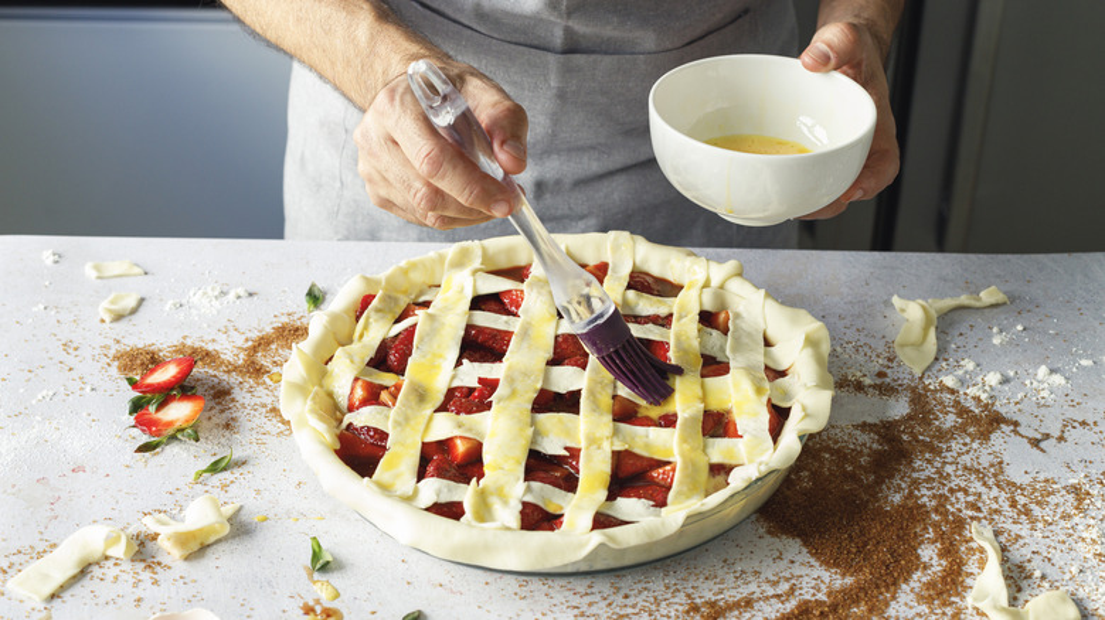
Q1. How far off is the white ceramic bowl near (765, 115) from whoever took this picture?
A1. roughly 768 mm

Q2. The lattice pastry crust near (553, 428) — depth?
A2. roughly 751 mm

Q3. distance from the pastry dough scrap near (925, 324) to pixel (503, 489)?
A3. roughly 299 mm

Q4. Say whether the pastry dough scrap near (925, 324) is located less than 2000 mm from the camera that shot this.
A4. yes

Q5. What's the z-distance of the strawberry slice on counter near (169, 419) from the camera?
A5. roughly 800 mm

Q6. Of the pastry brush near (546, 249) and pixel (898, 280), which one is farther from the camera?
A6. pixel (898, 280)

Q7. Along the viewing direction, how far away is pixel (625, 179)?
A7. roughly 959 mm

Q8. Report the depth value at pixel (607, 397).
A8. roughly 764 mm

